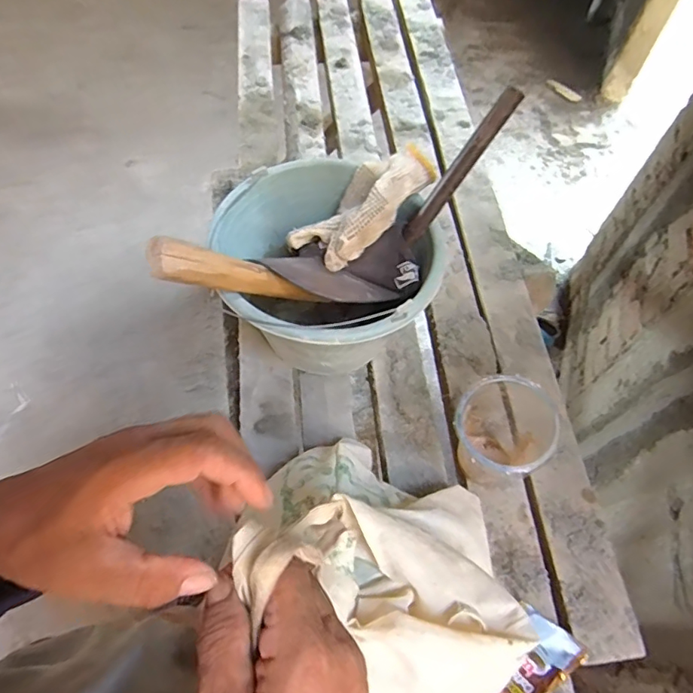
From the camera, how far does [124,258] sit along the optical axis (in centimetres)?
170.8

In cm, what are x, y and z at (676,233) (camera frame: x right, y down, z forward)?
(71.5, -24.6, 109.8)

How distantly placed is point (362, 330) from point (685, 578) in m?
0.597

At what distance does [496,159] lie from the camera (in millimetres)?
2058

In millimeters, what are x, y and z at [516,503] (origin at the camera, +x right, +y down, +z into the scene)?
(190, 176, 567)

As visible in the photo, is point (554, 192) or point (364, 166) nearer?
point (364, 166)

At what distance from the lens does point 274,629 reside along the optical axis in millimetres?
230

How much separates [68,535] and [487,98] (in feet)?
8.338

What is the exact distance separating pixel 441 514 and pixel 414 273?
0.246 meters

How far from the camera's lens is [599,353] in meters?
1.288

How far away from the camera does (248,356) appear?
0.634m

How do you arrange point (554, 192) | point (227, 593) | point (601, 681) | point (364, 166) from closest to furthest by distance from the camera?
1. point (227, 593)
2. point (364, 166)
3. point (601, 681)
4. point (554, 192)

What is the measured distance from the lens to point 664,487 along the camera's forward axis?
819 mm

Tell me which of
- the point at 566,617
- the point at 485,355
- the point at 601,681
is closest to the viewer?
the point at 566,617

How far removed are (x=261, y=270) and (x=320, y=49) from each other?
28.97 inches

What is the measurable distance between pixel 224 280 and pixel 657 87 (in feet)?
8.030

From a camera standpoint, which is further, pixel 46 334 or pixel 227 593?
pixel 46 334

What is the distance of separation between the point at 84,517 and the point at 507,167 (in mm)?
2110

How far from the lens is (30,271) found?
1.707 m

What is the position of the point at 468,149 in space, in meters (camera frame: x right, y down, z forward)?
(0.119, -0.192, 0.494)

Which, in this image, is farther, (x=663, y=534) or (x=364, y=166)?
(x=663, y=534)

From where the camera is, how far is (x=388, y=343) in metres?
0.654

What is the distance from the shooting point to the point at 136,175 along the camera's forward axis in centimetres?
188.7
